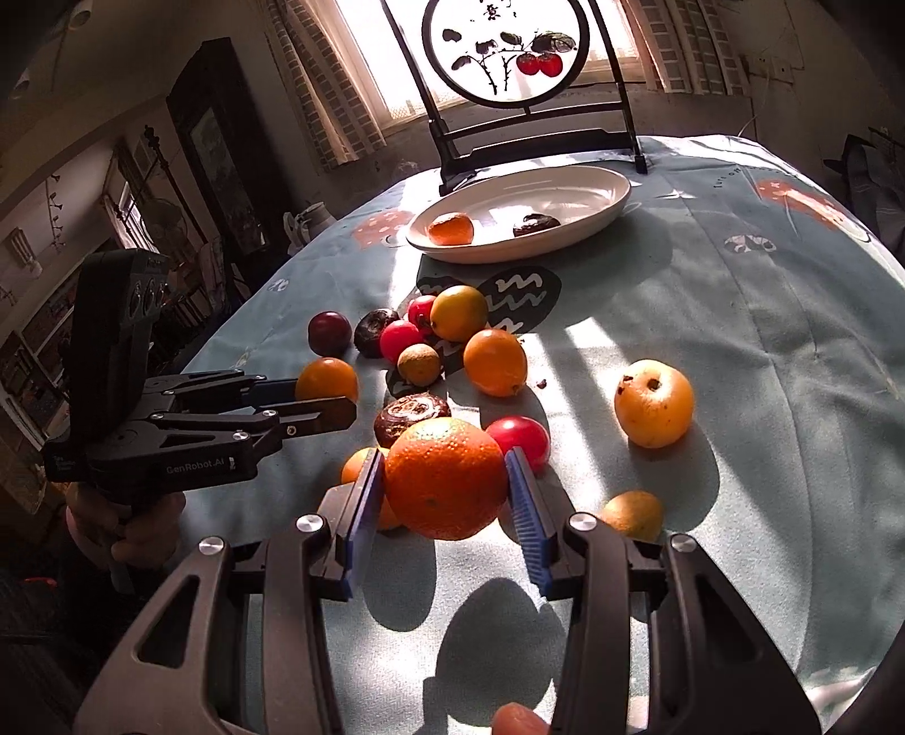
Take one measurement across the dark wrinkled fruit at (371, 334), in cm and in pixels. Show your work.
Real span ≈ 4.1 cm
Opposite edges: (362, 354), (384, 309)
Span in the image = sqrt((384 - 362)^2 + (354 - 309)^2) = 50 px
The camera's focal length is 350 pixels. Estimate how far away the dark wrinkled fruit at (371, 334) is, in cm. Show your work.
Distance from the camera = focal length * real span / span in the image = 350 * 4.1 / 50 = 28.7 cm
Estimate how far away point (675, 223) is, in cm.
26.0
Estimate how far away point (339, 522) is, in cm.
7.9
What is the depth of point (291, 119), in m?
1.186
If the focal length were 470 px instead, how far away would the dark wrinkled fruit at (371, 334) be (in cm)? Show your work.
Distance from the camera = focal length * real span / span in the image = 470 * 4.1 / 50 = 38.5 cm
